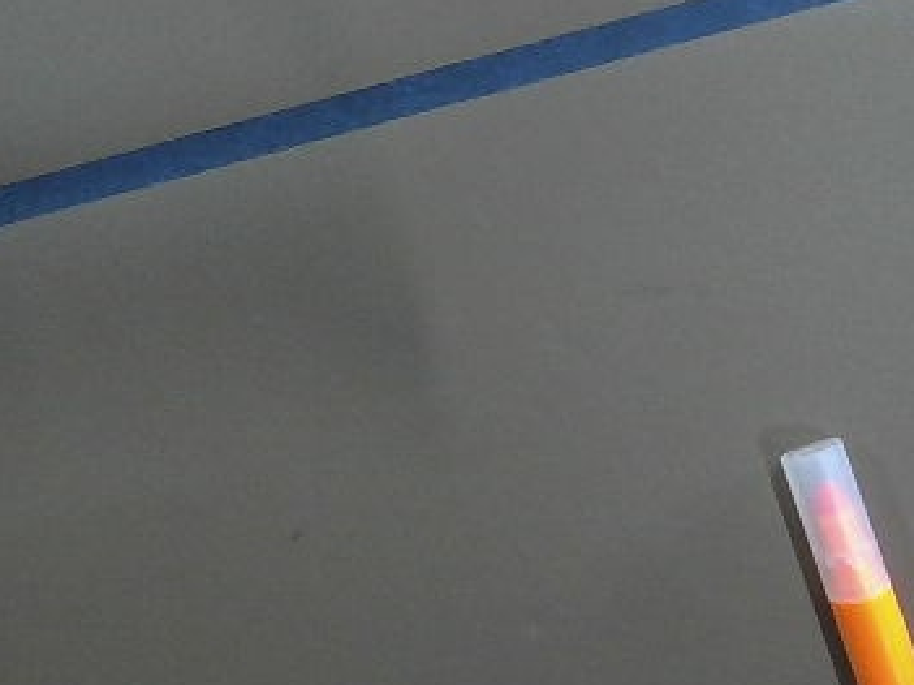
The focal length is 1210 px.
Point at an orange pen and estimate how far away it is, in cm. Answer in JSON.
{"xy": [844, 545], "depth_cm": 29.8}
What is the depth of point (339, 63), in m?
0.313
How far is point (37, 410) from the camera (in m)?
0.309
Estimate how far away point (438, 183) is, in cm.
31.0
